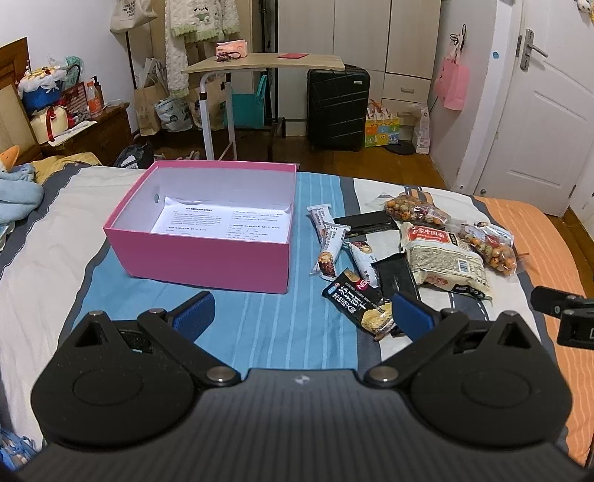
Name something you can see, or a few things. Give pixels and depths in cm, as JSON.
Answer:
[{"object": "black suitcase", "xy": [337, 107], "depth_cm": 151.7}, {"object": "open pink box", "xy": [208, 260], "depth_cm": 36.8}, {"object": "small wooden side table", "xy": [267, 61], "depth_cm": 88.4}, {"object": "bed cover", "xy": [259, 333], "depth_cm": 36.4}, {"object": "big beige noodle bag", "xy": [443, 260], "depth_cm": 40.1}, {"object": "black cracker pack", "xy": [362, 302], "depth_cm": 38.1}]

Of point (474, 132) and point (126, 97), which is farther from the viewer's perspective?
point (126, 97)

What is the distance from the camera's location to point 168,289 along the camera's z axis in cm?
40.9

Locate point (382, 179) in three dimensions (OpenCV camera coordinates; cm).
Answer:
(46.1, -27.2, 150.5)

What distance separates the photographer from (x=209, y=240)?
34.1 cm

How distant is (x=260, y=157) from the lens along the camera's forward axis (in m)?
1.61

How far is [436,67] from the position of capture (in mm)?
1482

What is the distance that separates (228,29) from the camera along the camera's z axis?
1296mm

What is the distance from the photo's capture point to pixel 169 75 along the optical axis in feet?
3.81

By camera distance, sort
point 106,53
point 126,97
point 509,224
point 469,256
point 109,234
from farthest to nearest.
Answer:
point 126,97, point 106,53, point 509,224, point 469,256, point 109,234

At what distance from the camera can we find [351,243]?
0.47 m

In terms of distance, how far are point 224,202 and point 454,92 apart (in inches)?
53.55

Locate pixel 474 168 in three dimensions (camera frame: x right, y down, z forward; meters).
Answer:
(0.953, -0.323, 1.282)

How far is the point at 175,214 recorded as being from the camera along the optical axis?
1.755ft

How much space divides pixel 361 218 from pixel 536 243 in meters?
0.45

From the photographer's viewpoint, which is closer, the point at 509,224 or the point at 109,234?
the point at 109,234

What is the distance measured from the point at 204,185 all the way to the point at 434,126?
1.67m

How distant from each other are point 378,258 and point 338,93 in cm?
128.8
